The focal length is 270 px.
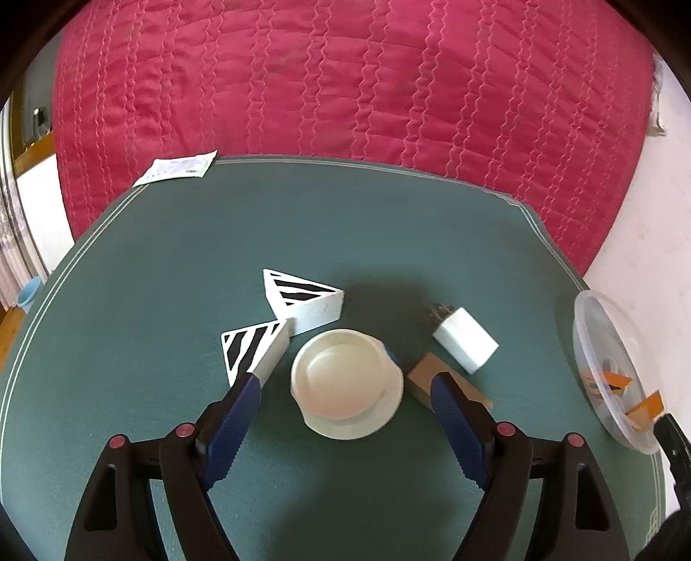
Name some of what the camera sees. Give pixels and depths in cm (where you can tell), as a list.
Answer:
- white charger (464,341): 17.2 cm
- brown block (426,376)

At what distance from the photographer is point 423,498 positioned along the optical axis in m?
0.12

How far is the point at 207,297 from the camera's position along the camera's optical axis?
19.4 centimetres

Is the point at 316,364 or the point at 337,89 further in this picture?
the point at 337,89

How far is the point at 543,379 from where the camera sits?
0.593ft

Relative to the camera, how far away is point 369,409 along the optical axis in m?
0.12

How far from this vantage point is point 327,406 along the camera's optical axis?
125mm

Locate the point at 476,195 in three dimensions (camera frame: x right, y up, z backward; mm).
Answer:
(244, 203, -433)

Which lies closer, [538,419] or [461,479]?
[461,479]

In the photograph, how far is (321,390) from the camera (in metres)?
0.13

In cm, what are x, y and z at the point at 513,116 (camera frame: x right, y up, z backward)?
(34.2, 38.4, -36.9)

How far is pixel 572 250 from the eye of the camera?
59.6cm

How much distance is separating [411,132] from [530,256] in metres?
0.31

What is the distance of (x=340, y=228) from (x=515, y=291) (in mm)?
208

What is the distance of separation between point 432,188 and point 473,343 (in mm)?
334

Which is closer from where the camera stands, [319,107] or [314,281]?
[314,281]

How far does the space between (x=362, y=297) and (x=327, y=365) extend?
0.09 m

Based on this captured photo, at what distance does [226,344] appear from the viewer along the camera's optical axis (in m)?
0.14
